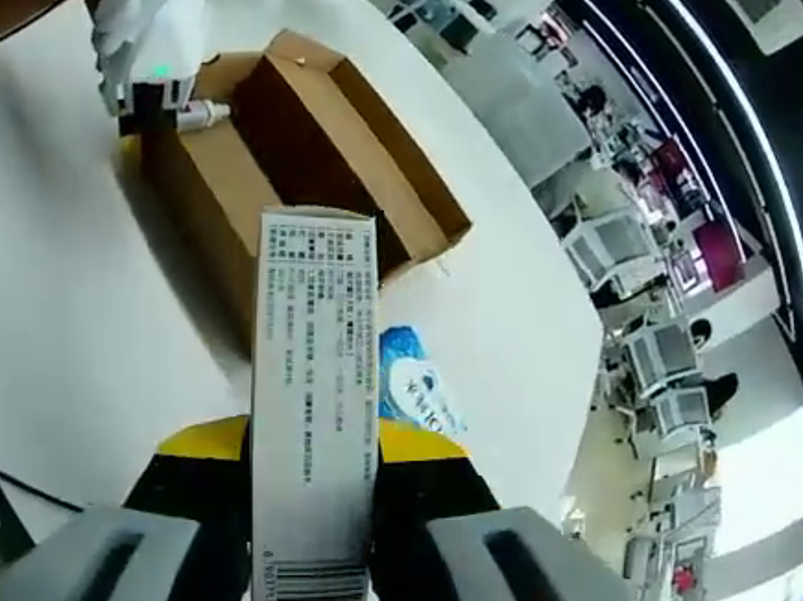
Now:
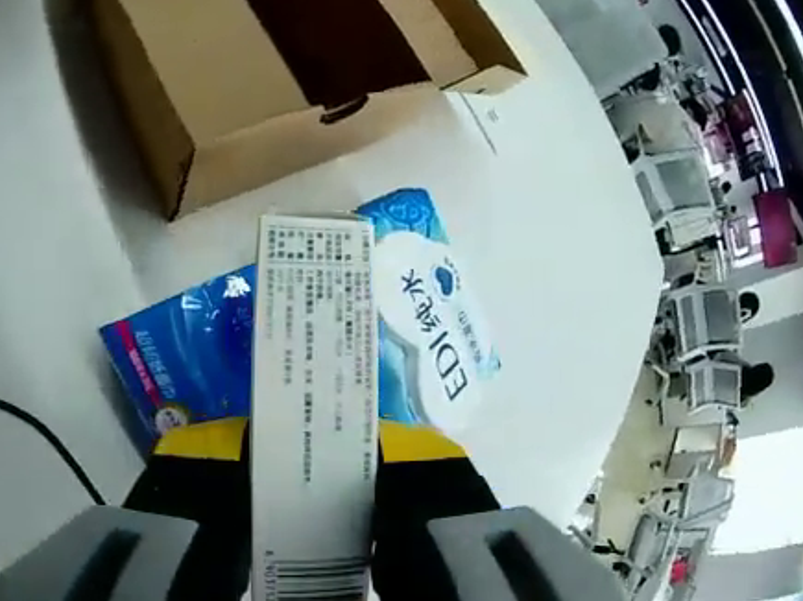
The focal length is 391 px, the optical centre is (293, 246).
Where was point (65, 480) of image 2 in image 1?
hidden
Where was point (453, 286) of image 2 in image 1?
[433, 384]
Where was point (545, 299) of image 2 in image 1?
[494, 378]
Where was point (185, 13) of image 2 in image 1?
[232, 197]
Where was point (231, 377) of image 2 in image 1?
hidden
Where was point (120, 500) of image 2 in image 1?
hidden
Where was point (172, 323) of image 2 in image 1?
hidden
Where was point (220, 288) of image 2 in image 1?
hidden
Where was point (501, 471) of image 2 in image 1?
hidden
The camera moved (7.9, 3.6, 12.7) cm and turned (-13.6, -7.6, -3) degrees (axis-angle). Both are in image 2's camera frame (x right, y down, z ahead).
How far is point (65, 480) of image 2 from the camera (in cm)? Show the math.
Match in image 1: hidden, so can't triangulate
Estimated depth ~ 15.5 cm
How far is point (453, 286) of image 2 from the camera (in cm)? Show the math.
Match in image 1: (433, 384)
Lens distortion: too large to triangulate
Estimated depth ~ 20.5 cm
